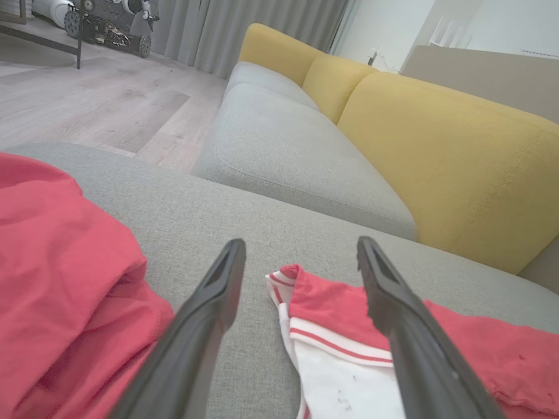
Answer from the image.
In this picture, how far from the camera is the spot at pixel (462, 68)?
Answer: 1228 millimeters
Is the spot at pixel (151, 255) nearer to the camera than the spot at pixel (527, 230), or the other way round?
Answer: The spot at pixel (151, 255)
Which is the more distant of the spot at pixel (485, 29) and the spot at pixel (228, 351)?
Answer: The spot at pixel (485, 29)
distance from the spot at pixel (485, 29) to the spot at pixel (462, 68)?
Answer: 536 millimeters
